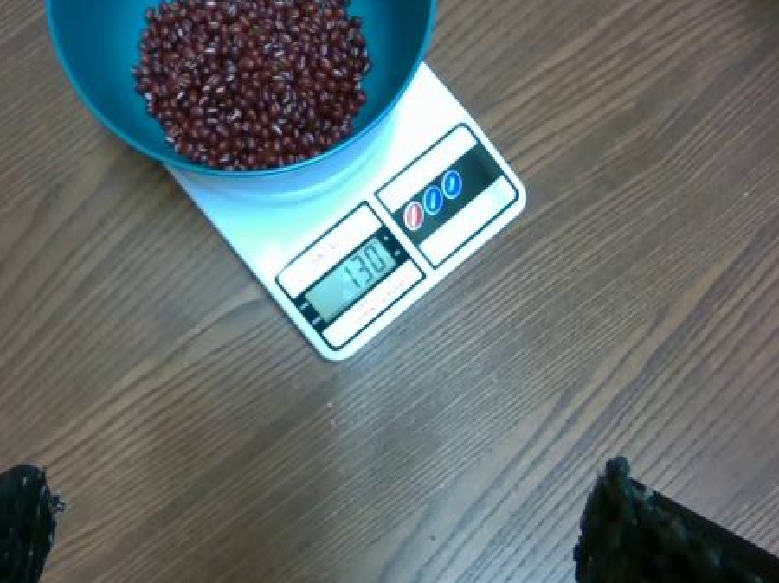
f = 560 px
Prompt: What translation, sideways and vertical only, points the jaws at the bowl seen at (404, 59)?
A) 36 mm to the left, 58 mm down B) 36 mm to the right, 58 mm down C) 36 mm to the right, 58 mm up D) 36 mm to the left, 58 mm up
Response: C

Prompt: Could you work out how far sideways the hand must move to line up with the scale seen at (253, 232)?
A) 41 mm to the left B) 41 mm to the right
Response: A

Prompt: How far does the arm still need to advance before the fingertips are even with the display seen at (360, 269)?
A) 222 mm B) 115 mm
Response: A

Prompt: Does the ray from the fingers go within 42 mm of the display seen at (360, 269)?
A) No B) Yes
Response: A

Prompt: What is the forward (approach-axis) distance from the jaw tips to the scale seen at (253, 232)?
A) 416 mm B) 776 mm C) 223 mm
Response: C

Prompt: How far away from the viewer does the bowl seen at (404, 59) sit?
A) 262 mm B) 501 mm
Response: A

